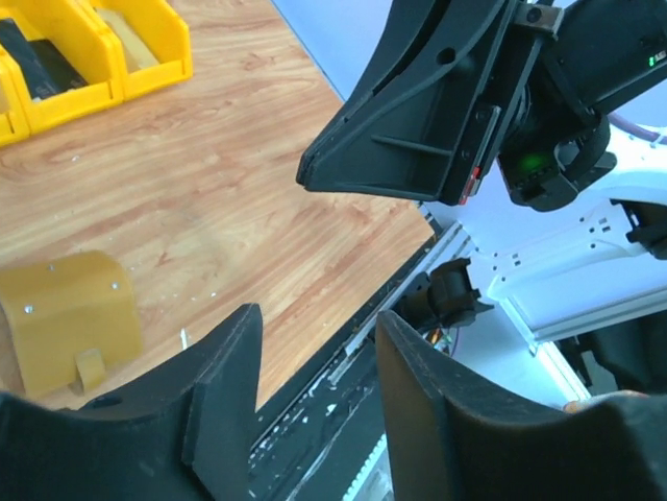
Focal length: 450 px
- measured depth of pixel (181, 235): 53.8 cm
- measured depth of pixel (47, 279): 40.0 cm
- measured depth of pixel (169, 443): 6.3 cm
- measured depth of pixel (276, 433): 51.0 cm
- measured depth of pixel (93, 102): 49.8 cm
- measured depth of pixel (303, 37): 94.8 cm
